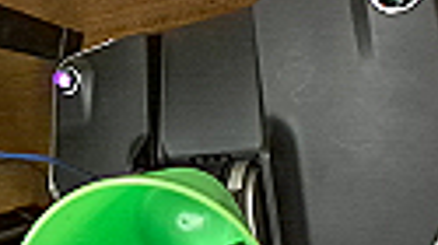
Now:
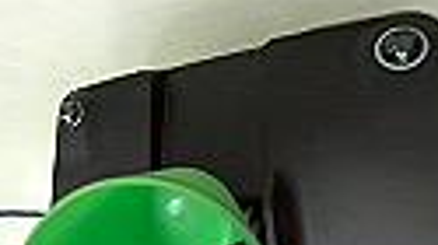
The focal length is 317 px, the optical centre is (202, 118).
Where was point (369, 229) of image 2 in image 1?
[365, 173]
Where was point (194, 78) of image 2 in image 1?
[189, 39]
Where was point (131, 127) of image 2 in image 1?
[128, 91]
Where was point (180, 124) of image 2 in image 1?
[177, 85]
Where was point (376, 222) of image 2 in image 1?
[372, 165]
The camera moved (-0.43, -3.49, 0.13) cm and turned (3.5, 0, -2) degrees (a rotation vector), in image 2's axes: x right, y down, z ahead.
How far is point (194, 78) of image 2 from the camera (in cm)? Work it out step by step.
Same point in image 1: (189, 39)
Lens distortion: small
Corrected for the turn = (189, 39) rotated by (-3.5, 0, 2) degrees = (192, 59)
Parallax in y = 59 - 78 = -19 px
Pixels from centre = 59 - 118 = -59 px
Depth = (focal length × move down - pixels from centre × move ahead) / parallax = (317 × (-3.49) - (-59) × 0.13) / (-19) = (-1106.33 - (-7.67)) / (-19) = -1098.66 / (-19) = 57.8 cm
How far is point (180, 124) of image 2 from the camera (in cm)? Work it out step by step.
Same point in image 1: (177, 85)
Lens distortion: small
Corrected for the turn = (177, 85) rotated by (-3.5, 0, 2) degrees = (178, 104)
Parallax in y = 104 - 124 = -20 px
Pixels from centre = 104 - 118 = -14 px
Depth = (focal length × move down - pixels from centre × move ahead) / parallax = (317 × (-3.49) - (-14) × 0.13) / (-20) = (-1106.33 - (-1.82)) / (-20) = -1104.51 / (-20) = 55.2 cm
